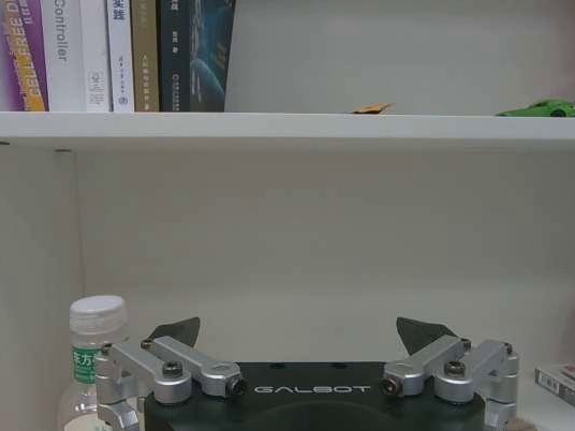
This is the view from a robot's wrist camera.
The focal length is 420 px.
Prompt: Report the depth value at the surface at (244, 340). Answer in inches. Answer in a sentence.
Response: From the lens, the surface at (244, 340) is about 22.7 inches away.

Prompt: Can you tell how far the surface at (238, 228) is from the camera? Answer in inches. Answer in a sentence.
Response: The surface at (238, 228) appears at a camera distance of 22.1 inches.

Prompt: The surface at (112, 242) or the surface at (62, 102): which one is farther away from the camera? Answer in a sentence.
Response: Between the surface at (112, 242) and the surface at (62, 102), the more distant from the lens is the surface at (112, 242).

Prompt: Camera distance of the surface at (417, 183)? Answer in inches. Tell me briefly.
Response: The surface at (417, 183) sits 23.1 inches from the camera.

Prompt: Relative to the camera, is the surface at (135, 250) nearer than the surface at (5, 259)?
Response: no

